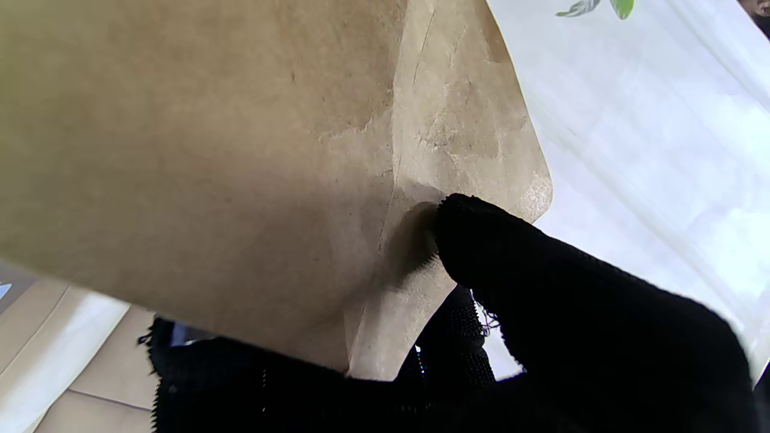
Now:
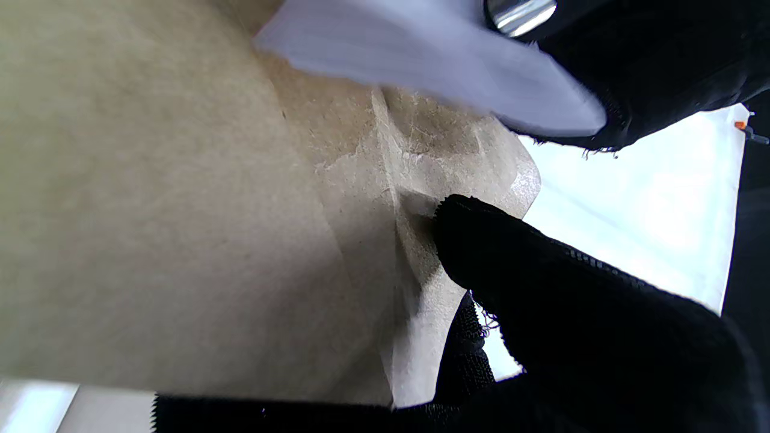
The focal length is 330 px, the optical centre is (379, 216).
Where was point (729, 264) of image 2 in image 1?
out of view
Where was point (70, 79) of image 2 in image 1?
out of view
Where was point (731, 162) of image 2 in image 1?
out of view
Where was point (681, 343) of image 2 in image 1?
on the gripper
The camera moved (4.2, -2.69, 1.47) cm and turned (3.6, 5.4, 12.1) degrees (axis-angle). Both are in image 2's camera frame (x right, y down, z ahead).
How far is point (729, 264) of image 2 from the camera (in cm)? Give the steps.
In image 1: out of view, so can't triangulate
Depth by eye ~ 74.8 cm
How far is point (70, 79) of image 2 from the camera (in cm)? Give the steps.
In image 1: out of view, so can't triangulate
Depth by eye ~ 5.2 cm
